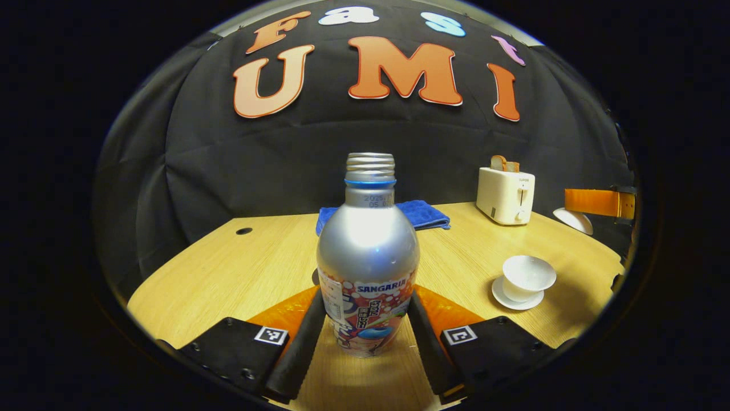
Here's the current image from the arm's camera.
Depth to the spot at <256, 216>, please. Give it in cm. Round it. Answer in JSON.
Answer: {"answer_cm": 60}
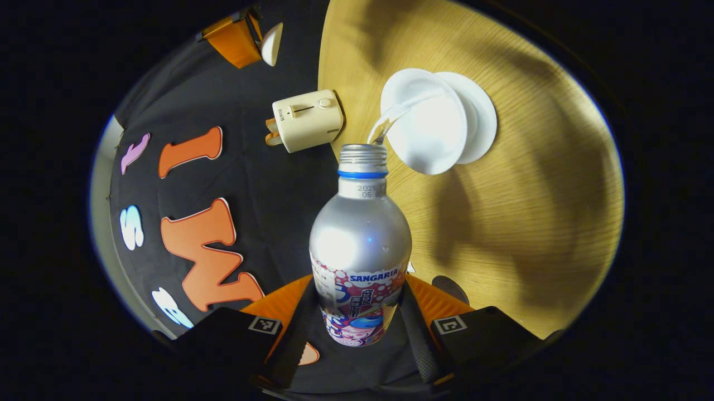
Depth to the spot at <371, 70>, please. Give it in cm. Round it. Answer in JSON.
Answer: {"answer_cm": 20}
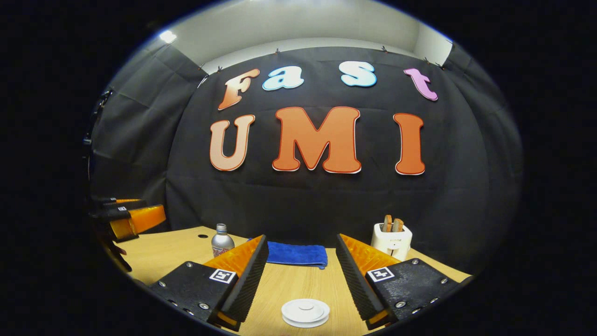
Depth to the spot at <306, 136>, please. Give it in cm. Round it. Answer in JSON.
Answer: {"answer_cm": 57}
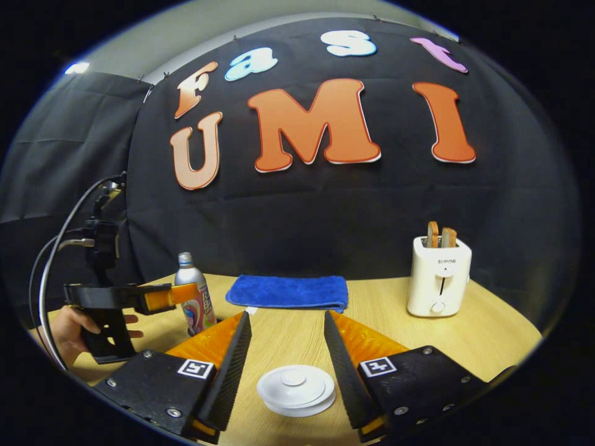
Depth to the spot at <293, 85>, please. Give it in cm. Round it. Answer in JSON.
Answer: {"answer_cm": 47}
